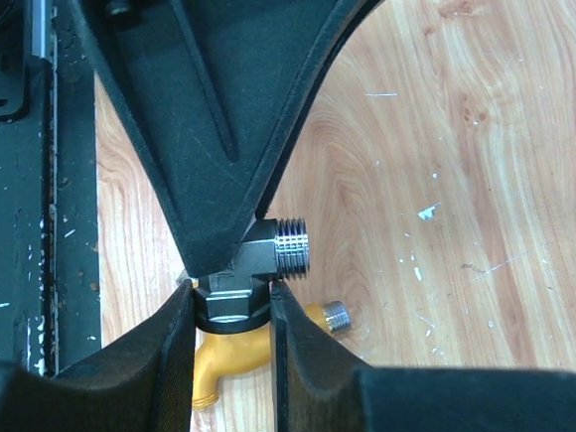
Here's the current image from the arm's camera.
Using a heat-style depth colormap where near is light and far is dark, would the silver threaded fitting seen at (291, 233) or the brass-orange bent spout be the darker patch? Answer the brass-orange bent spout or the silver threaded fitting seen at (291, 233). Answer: the brass-orange bent spout
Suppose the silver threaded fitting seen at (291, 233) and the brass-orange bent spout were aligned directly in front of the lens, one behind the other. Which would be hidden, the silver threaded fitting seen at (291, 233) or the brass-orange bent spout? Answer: the brass-orange bent spout
